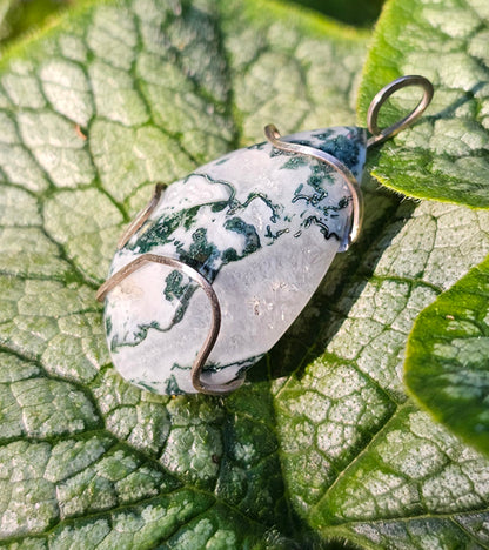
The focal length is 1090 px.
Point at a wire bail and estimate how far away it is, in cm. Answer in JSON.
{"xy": [407, 119], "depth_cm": 12.9}
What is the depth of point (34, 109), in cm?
14.6
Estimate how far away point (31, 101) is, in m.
0.15
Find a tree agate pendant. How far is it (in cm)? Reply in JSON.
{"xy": [234, 255], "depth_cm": 11.8}
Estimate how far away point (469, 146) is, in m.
0.13
